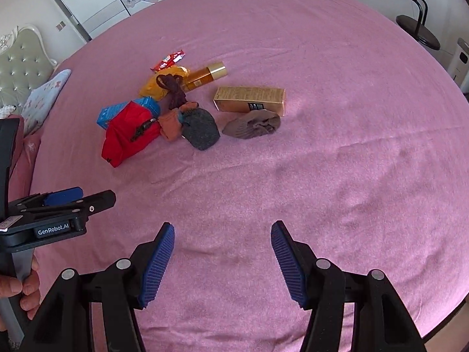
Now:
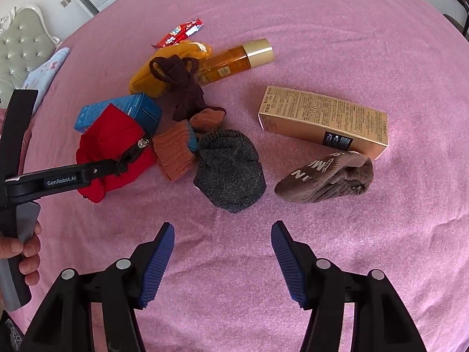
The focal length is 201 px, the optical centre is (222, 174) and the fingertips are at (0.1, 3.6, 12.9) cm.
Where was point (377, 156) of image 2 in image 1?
[284, 114]
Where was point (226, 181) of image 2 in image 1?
[197, 131]
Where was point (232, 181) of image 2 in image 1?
[201, 131]
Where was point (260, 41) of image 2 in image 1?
[218, 63]
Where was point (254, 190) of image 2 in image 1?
[213, 137]
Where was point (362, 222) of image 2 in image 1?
[276, 146]
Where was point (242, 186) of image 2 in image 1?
[206, 134]
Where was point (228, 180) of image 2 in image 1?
[198, 131]
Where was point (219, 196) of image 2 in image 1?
[194, 139]
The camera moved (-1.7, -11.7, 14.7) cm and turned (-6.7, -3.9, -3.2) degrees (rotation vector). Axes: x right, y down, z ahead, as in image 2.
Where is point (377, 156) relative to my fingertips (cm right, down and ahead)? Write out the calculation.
Match in image 1: (284, 114)
Lens distortion: too large to triangulate
Depth ≈ 14.4 cm
Right of the camera ≈ 14.4 cm
Down from the camera ≈ -1.7 cm
Offset = (right, down, depth) - fingertips = (14.4, -1.7, 14.4) - (0.1, 3.6, 12.9) = (14.3, -5.3, 1.5) cm
Would the fingertips close on that exact spot? no
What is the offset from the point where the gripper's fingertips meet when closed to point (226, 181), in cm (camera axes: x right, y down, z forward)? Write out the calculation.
Match in image 1: (197, 131)
Lens distortion: small
Corrected for the turn = (197, 131) rotated by (6.7, 3.9, 3.2) degrees = (213, 105)
Disparity in y = 105 - 181 = -76 px
Pixels from centre = 105 - 174 = -69 px
Depth = (focal length × move down - pixels from centre × move ahead) / disparity = (201 × (-11.7) - (-69) × 14.7) / (-76) = (-2351.7 - (-1014.3)) / (-76) = -1337.4 / (-76) = 17.6 cm
Right of the camera = (x - centre x) × depth / focal length = (226 - 222) × 17.6 / 201 = 0.4 cm
Down from the camera = (y - centre y) × depth / focal length = (181 - 174) × 17.6 / 201 = 0.6 cm
Offset = (right, down, depth) - fingertips = (0.4, 0.6, 17.6) - (0.1, 3.6, 12.9) = (0.3, -3.0, 4.7) cm
Would the fingertips close on that exact spot? no
